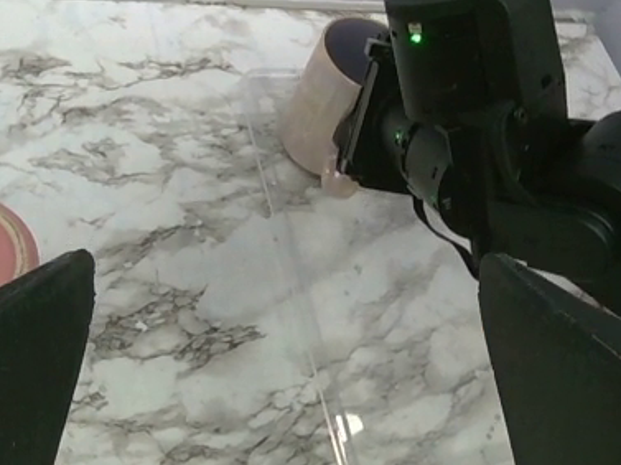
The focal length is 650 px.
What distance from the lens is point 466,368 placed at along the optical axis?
55.1 centimetres

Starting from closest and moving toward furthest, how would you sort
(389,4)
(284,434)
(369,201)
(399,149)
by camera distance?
(389,4) → (399,149) → (284,434) → (369,201)

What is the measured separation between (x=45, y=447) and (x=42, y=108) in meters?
0.442

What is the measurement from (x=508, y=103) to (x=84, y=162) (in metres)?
0.347

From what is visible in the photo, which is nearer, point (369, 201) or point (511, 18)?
point (511, 18)

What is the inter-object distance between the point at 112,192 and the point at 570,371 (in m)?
0.451

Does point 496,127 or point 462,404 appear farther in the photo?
point 462,404

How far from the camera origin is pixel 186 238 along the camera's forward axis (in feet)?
1.672

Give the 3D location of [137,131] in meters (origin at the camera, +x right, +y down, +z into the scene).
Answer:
(-0.144, -0.084, 0.533)

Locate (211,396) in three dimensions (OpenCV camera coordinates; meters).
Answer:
(-0.070, 0.116, 0.468)

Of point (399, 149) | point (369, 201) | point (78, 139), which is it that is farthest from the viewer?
point (369, 201)

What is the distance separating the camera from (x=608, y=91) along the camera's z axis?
2.597ft

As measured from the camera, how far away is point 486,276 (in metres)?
0.145

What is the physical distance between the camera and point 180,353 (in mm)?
471

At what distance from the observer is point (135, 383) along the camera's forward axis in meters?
0.453

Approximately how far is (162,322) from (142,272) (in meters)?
0.040

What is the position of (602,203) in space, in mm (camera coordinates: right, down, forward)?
(119, -12, 262)

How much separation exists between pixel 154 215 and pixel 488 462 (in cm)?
32.9

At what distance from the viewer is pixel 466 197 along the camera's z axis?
1.011ft

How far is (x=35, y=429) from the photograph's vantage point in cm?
12.1

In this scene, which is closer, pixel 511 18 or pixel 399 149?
pixel 511 18

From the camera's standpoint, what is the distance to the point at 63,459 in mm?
418

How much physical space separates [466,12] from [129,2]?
41.2 centimetres
